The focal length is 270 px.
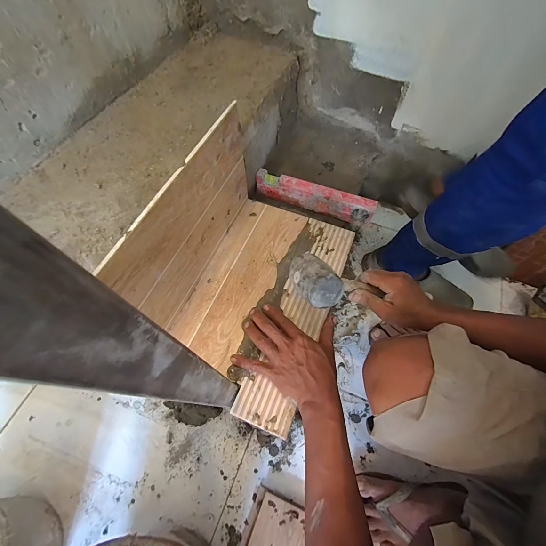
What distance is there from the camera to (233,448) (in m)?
0.576

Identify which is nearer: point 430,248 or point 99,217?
point 99,217

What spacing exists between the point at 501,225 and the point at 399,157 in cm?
41.7

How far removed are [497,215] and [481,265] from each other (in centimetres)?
28.3

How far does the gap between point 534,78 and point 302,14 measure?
45.9 centimetres

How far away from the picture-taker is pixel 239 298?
0.494 m

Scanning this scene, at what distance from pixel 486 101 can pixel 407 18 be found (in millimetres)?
236

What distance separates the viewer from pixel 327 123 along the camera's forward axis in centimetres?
75.3

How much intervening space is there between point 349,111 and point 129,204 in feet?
1.948

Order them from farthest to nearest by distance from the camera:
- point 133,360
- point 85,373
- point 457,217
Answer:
1. point 457,217
2. point 133,360
3. point 85,373

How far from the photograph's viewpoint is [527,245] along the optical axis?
673 millimetres

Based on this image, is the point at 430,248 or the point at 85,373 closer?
the point at 85,373

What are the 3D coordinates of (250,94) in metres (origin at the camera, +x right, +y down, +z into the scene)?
(-0.047, -0.364, 0.554)

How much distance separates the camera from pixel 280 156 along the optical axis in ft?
2.367

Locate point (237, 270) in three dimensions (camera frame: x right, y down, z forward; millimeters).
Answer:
(-67, -4, 520)

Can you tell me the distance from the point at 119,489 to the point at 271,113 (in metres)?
0.842

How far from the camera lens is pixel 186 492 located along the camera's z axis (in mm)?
540

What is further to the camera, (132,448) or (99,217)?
(132,448)

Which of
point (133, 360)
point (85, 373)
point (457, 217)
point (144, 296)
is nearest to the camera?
point (85, 373)

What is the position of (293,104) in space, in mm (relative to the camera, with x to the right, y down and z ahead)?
(52, -441, 712)

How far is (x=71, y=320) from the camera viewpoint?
80 millimetres

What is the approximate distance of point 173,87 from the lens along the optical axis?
1.821 ft

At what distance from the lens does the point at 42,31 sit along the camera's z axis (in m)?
0.391
